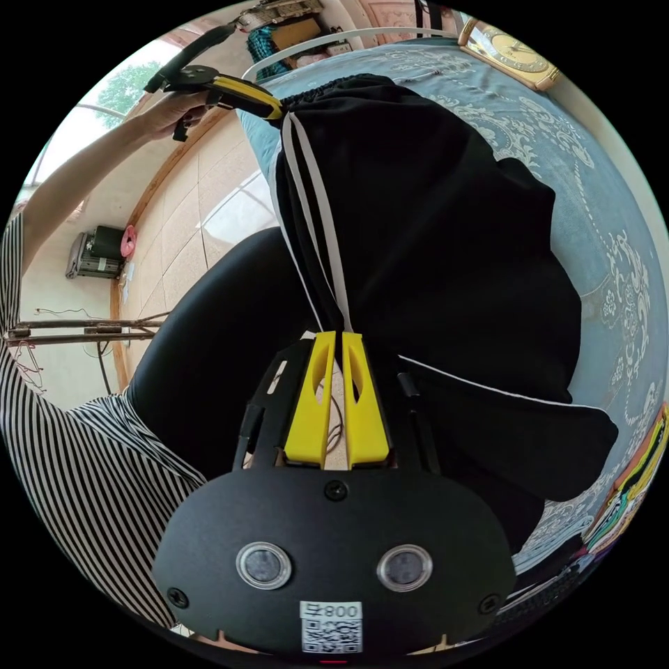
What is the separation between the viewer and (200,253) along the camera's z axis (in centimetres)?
92.9

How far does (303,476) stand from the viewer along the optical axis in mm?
47

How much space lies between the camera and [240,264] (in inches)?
7.38

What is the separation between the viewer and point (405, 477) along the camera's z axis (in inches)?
1.82

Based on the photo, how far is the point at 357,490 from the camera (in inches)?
1.72
